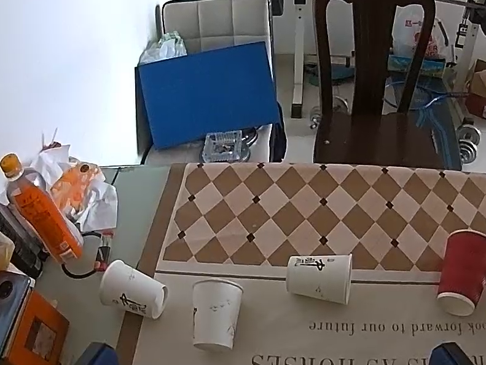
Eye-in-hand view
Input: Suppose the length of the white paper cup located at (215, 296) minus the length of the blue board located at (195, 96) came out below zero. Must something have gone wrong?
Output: No.
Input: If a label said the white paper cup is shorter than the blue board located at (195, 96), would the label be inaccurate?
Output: No.
